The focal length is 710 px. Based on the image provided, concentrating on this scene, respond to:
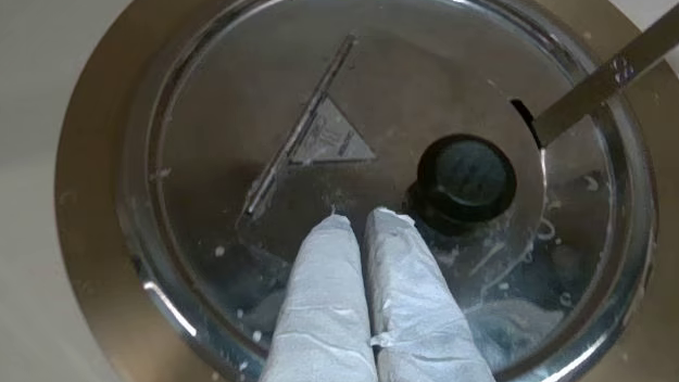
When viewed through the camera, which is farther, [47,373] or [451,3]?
[451,3]

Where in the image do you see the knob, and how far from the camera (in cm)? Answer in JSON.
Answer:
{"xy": [466, 181], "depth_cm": 31.4}

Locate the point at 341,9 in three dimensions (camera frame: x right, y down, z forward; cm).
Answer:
(0.0, -9.3, 37.8)

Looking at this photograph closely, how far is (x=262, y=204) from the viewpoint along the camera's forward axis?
323 mm

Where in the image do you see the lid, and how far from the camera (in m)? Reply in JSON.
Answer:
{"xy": [273, 75], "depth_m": 0.356}

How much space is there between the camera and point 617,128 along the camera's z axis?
0.358 meters

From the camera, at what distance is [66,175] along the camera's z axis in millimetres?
316

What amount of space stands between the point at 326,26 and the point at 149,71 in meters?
0.093

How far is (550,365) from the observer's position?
0.303 meters

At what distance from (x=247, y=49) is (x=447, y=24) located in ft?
0.343

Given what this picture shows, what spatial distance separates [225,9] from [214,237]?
0.123m

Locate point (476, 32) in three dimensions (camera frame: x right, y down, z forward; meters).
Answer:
(0.069, -0.081, 0.381)

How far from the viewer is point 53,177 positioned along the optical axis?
31.6cm

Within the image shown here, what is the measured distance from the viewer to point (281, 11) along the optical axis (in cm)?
37.4

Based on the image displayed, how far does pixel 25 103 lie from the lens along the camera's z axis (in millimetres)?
335

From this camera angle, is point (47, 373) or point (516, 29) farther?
point (516, 29)

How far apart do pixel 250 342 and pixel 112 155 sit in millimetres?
109

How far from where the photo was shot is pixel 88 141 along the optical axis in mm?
325
